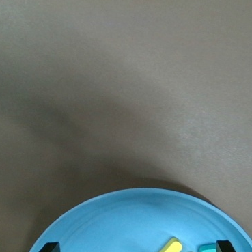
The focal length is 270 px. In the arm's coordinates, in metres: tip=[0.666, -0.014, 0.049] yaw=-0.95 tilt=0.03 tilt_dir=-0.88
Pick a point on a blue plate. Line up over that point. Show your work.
Blue plate: pixel (101, 246)
Going straight down, the gripper lands at: (140, 216)
Gap right in the image ≈ -0.032 m
Gap up in the image ≈ -0.026 m
Image right, in the arm's axes = (cos(yaw), sin(yaw)) = (cos(-0.95), sin(-0.95)) = (0.582, -0.813)
Image up, in the arm's axes = (-sin(yaw), cos(yaw)) = (0.813, 0.582)
Move = gap right · image right + gap up · image up = -0.032 · (0.582, -0.813) + (-0.026) · (0.813, 0.582) = (-0.040, 0.011) m
Target = tip + move = (0.666, -0.014) + (-0.040, 0.011) = (0.626, -0.003) m
Distance to move = √((-0.040)² + 0.011²) = 0.041 m
Lined up before moving (within 0.02 m)? 0.041 ≥ 0.02, so no
